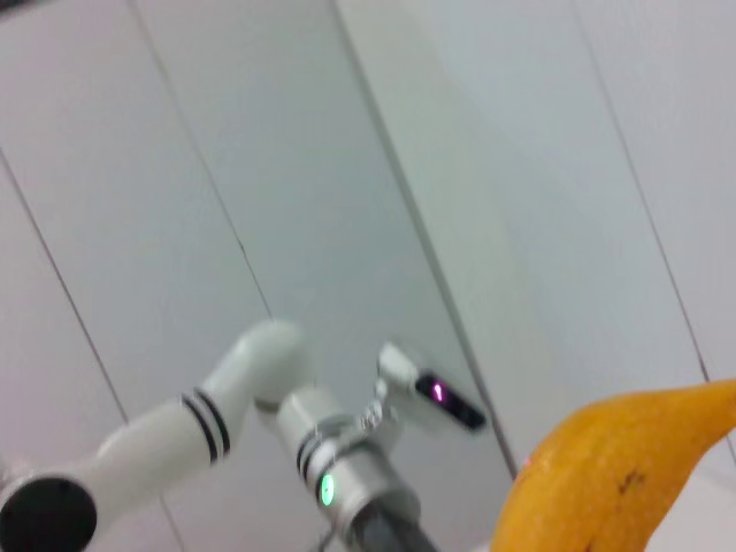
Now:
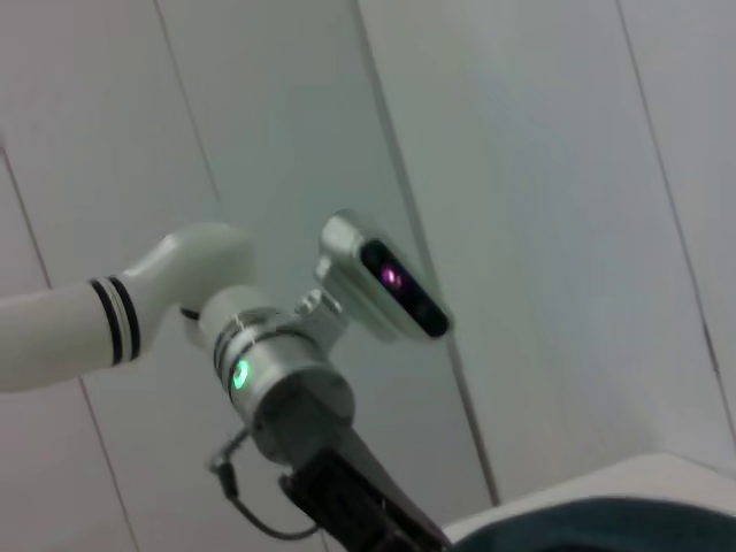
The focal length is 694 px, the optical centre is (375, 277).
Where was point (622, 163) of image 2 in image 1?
[607, 194]
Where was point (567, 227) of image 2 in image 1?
[561, 238]
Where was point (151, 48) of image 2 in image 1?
[146, 72]
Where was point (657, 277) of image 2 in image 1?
[644, 292]
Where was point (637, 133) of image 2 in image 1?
[619, 173]
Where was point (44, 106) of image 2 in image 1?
[51, 139]
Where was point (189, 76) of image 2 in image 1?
[185, 95]
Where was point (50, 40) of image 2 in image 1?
[48, 75]
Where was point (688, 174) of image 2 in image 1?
[666, 214]
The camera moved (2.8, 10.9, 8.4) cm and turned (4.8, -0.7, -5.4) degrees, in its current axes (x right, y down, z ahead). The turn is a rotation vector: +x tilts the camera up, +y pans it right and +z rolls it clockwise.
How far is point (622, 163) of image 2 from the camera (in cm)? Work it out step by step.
In image 1: (607, 194)
Lens distortion: small
Corrected for the turn = (607, 194) rotated by (-4.8, 0.7, 5.4) degrees = (619, 275)
Disparity in y = 275 - 163 = 112 px
Pixels from centre = 275 - 277 = -2 px
Depth = (focal length * move down - pixels from centre * move ahead) / disparity = (694 * 10.9 - (-2) * 8.4) / 112 = (7564.6 - (-16.8)) / 112 = 7581.4 / 112 = 67.7 cm
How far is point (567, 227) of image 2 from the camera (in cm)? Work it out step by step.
In image 1: (561, 238)
Lens distortion: small
Corrected for the turn = (561, 238) rotated by (-4.8, 0.7, 5.4) degrees = (570, 314)
Disparity in y = 314 - 227 = 87 px
Pixels from centre = 314 - 277 = 37 px
Depth = (focal length * move down - pixels from centre * move ahead) / disparity = (694 * 10.9 - 37 * 8.4) / 87 = (7564.6 - 310.8) / 87 = 7253.8 / 87 = 83.4 cm
